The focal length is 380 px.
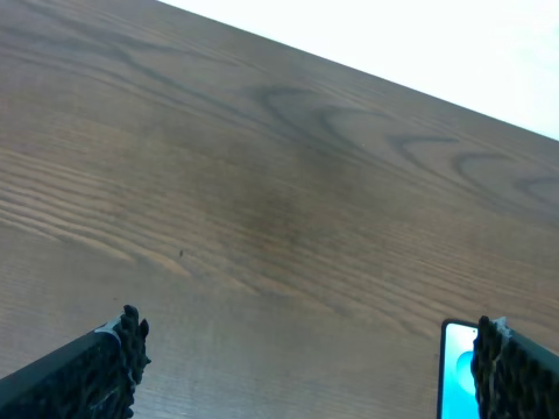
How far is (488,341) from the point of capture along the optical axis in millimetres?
83

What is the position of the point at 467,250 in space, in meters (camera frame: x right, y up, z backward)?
(0.244, -0.054, -0.470)

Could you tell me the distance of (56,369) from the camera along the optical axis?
70mm

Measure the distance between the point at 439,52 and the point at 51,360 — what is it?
1.780 ft

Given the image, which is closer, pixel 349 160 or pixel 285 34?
pixel 349 160

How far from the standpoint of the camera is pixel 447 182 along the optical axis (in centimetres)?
50.3

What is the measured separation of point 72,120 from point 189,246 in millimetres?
203

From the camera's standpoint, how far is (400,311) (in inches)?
16.88

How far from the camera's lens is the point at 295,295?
16.53 inches

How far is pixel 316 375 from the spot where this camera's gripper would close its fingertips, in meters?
0.33

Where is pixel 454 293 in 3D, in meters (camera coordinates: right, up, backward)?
(0.215, -0.104, -0.446)

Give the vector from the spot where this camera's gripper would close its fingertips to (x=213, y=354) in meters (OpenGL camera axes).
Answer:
(-0.073, -0.112, -0.292)

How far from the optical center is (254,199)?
453 millimetres

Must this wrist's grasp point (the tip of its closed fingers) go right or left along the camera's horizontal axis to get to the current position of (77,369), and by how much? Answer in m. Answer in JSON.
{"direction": "left", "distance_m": 0.044}

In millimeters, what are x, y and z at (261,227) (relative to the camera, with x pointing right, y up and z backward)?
(-20, -21, -443)

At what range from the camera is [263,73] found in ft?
1.71

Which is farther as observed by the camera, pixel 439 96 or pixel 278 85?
pixel 439 96

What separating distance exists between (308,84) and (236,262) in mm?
269

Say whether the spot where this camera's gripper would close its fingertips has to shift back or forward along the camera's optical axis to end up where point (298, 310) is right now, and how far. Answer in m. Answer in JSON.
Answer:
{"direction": "forward", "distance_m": 0.319}

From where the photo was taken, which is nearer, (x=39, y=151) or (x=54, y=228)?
(x=54, y=228)

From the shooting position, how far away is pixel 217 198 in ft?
1.47

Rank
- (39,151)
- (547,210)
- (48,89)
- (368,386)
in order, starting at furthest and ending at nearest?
1. (547,210)
2. (48,89)
3. (39,151)
4. (368,386)

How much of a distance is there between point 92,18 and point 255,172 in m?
0.30

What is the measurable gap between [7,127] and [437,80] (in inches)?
21.44

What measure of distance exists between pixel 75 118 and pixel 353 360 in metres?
0.42

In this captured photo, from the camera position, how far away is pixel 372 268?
44.3 cm

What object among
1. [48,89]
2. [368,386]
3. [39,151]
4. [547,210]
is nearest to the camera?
[368,386]
